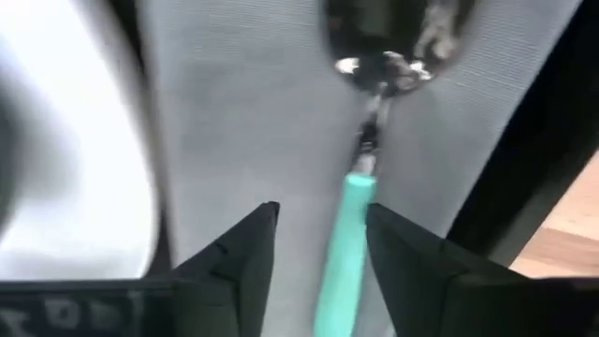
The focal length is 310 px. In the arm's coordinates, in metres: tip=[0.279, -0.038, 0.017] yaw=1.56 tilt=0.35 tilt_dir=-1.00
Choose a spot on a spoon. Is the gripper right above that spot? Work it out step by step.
Spoon: at (360, 202)
Spot straight below the gripper: (336, 190)
Gap right in the image ≈ 0.010 m
Gap up in the image ≈ 0.003 m
Image right, in the arm's axes = (cos(yaw), sin(yaw)) = (cos(1.56), sin(1.56)) = (0.011, 1.000)
Image up, in the arm's axes = (-sin(yaw), cos(yaw)) = (-1.000, 0.011)
Move = gap right × image right + gap up × image up = 0.010 × (0.011, 1.000) + 0.003 × (-1.000, 0.011) = (-0.003, 0.010) m
Target = tip + move = (0.279, -0.038) + (-0.003, 0.010) = (0.276, -0.028) m
Length of the move = √((-0.003)² + 0.010²) = 0.010 m
Lined up (within 0.02 m)? 0.010 < 0.02, so yes
